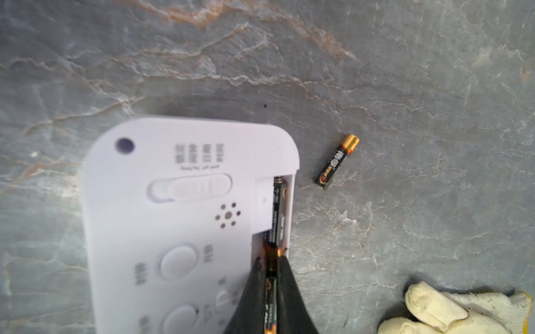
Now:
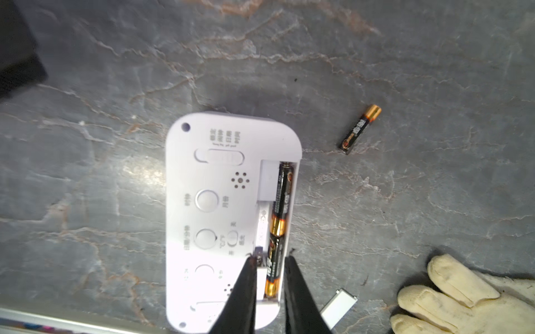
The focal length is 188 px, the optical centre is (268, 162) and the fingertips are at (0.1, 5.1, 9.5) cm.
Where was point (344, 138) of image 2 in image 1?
[321, 171]
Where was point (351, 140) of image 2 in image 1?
[328, 174]
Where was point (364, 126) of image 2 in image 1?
[342, 159]
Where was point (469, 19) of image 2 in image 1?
[436, 49]
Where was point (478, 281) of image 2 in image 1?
[450, 305]
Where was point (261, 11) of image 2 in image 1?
[222, 23]
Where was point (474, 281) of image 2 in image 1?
[447, 306]
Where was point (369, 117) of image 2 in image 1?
[347, 148]
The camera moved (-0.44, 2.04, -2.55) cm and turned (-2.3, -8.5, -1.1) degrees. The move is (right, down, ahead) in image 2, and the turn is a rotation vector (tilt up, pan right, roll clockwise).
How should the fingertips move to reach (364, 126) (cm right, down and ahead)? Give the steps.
Same point in image 1: (342, 159)
Lens distortion: small, but non-square pixels can throw off triangulation
Depth by eye ≈ 15.4 cm
Right of the camera ≈ 7.9 cm
Down from the camera ≈ -2.7 cm
Offset = (right, down, depth) − fingertips = (7.9, -2.7, 15.4) − (0.1, 5.1, 9.5) = (7.8, -7.8, 5.9) cm
Between the fingers? no
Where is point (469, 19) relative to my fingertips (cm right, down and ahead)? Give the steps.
Same point in image 1: (436, 49)
Lens distortion: small
With the camera's turn undone = (436, 49) rotated by (2.3, 8.5, 1.1) degrees = (503, 22)
Disparity in x = 503 − 469 = 34 px
Pixels from centre = 503 − 268 = 235 px
Depth = (focal length × move right − pixels from centre × move ahead) ÷ disparity = (188 × (-0.44) − 235 × (-2.55)) ÷ 34 = (-82.72 − (-599.25)) ÷ 34 = 516.53 ÷ 34 = 15.2 cm
Right of the camera ≈ 16.3 cm
Down from the camera ≈ -10.9 cm
Offset = (right, down, depth) − fingertips = (16.3, -10.9, 15.2) − (0.1, 5.1, 9.5) = (16.2, -16.0, 5.7) cm
Between the fingers? no
